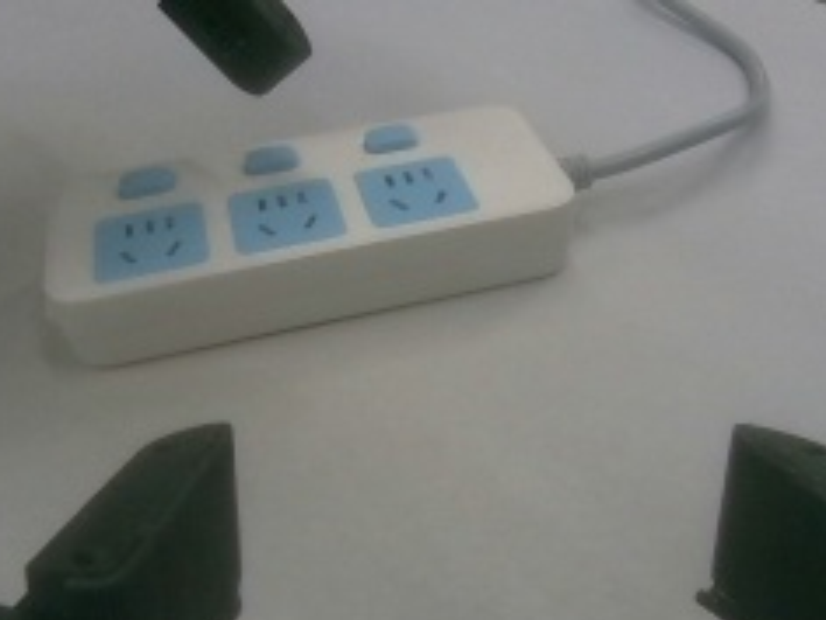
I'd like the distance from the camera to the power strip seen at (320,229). It's 23.1 cm away.
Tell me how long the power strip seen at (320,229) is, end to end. I make the power strip seen at (320,229) about 16.3 cm.
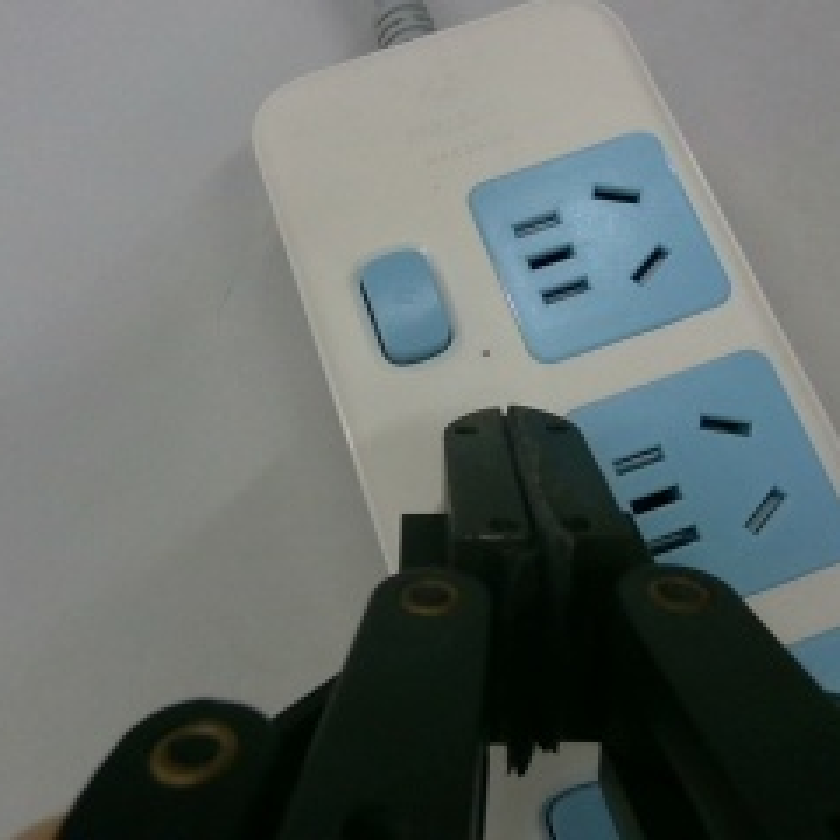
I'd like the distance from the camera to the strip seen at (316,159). It's 13.4 cm away.
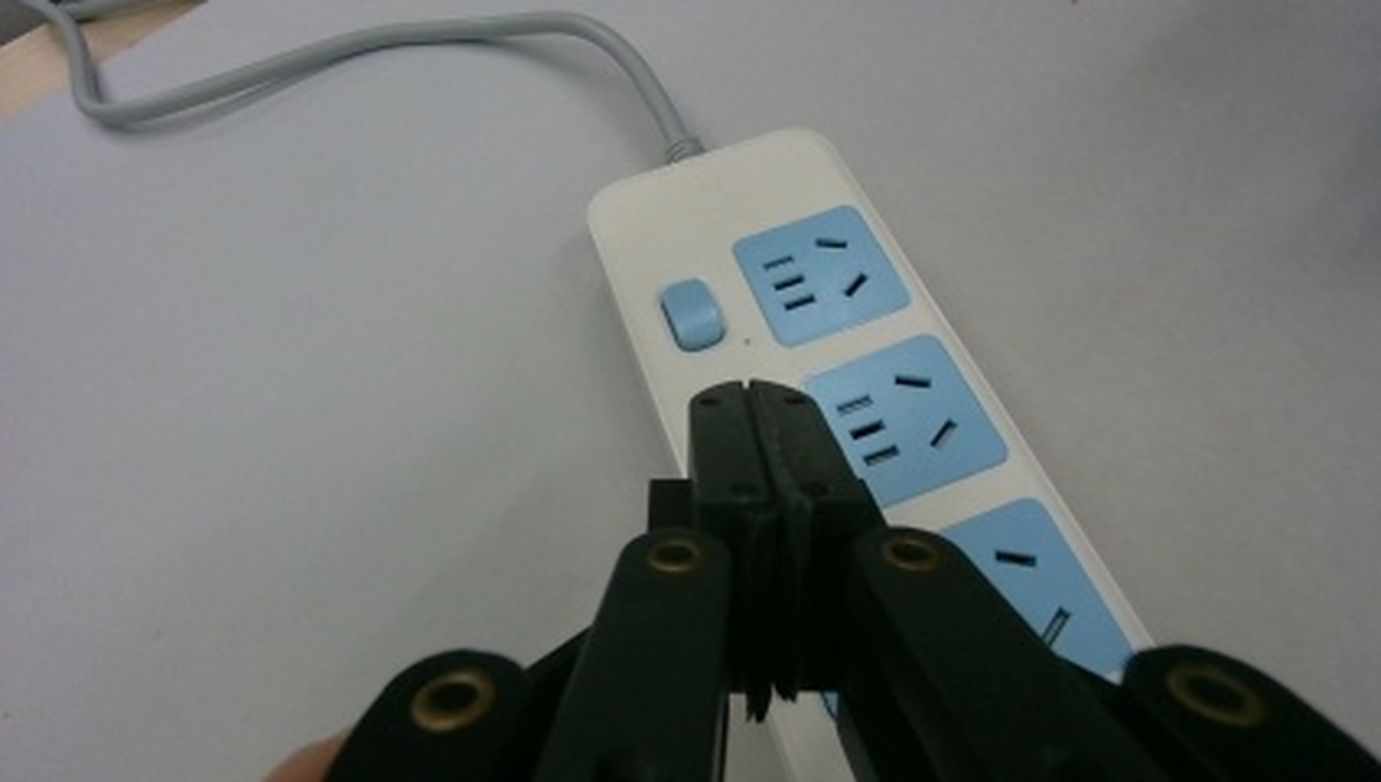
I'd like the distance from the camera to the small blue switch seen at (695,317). It's 16.9 cm away.
